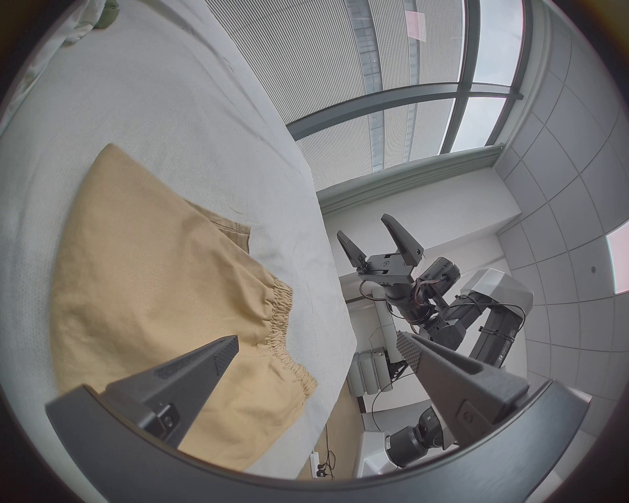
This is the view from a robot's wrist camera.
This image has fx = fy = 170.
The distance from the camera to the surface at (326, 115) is 41.1 in.
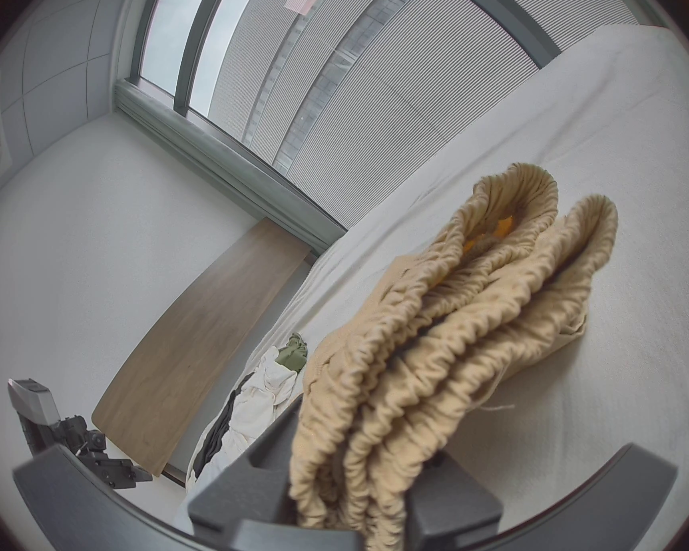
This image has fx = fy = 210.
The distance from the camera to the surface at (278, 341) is 25.4 in.
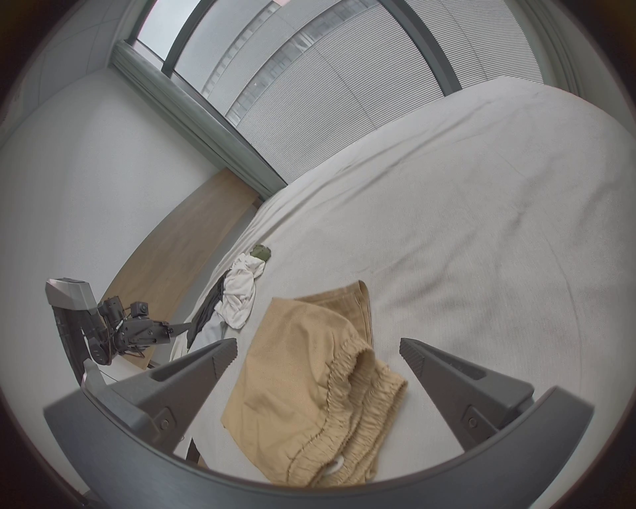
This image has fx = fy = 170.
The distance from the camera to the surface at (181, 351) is 23.0 in.
